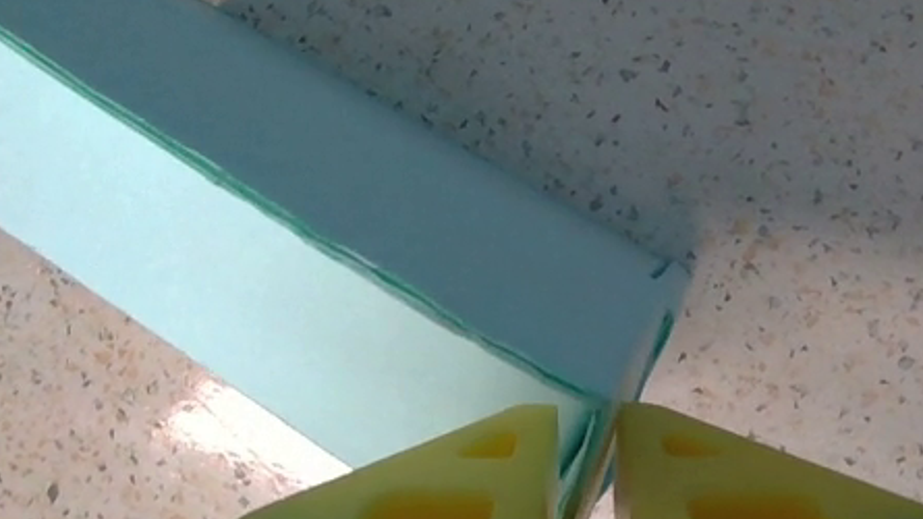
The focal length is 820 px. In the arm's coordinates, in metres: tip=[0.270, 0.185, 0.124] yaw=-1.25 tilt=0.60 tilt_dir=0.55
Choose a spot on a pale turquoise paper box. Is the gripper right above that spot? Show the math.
Pale turquoise paper box: pixel (384, 289)
Going straight down, the gripper lands at: (589, 439)
Offset right in the image ≈ -0.027 m
Offset up in the image ≈ 0.016 m
Image right, in the arm's axes = (cos(yaw), sin(yaw)) = (cos(-1.25), sin(-1.25)) = (0.315, -0.949)
Image up, in the arm's axes = (-sin(yaw), cos(yaw)) = (0.949, 0.315)
Move = offset right · image right + offset up · image up = -0.027 · (0.315, -0.949) + 0.016 · (0.949, 0.315) = (0.007, 0.031) m
Goal = tip + move = (0.270, 0.185) + (0.007, 0.031) = (0.277, 0.216) m
Length of the move = √(0.007² + 0.031²) = 0.032 m
Lined up (within 0.02 m)? 0.032 ≥ 0.02, so no
